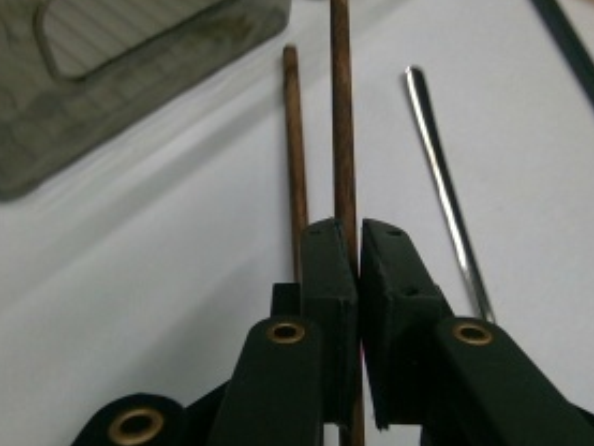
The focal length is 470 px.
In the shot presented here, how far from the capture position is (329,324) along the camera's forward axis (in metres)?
0.077

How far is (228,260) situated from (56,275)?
54 mm

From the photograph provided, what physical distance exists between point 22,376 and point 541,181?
20.1 centimetres

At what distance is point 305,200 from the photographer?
0.173 m

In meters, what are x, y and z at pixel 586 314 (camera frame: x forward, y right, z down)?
(0.163, 0.104, 0.033)

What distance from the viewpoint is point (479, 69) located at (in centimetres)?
22.7

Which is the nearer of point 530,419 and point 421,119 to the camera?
point 530,419

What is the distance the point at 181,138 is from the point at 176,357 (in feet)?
0.281

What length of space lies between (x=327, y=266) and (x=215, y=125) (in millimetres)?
119

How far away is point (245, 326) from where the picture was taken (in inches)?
5.81

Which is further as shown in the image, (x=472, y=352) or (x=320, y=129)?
(x=320, y=129)

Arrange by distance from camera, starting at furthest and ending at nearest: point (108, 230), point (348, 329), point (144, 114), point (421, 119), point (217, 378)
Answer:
point (421, 119) → point (144, 114) → point (108, 230) → point (217, 378) → point (348, 329)

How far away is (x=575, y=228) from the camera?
0.182 meters

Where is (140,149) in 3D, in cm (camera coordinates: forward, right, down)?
(17.8, -5.9, -2.8)

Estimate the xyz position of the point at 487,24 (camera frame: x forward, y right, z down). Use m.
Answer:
(0.248, 0.103, -0.107)

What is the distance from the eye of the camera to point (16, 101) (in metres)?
0.135

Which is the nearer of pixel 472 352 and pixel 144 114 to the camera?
pixel 472 352

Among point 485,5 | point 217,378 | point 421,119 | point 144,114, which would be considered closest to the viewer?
point 217,378

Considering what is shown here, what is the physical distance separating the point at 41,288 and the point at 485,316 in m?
0.145

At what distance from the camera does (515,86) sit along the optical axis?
224 mm

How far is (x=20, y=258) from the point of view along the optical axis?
151 millimetres

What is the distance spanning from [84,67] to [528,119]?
186 millimetres

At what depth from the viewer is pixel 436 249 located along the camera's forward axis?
170mm
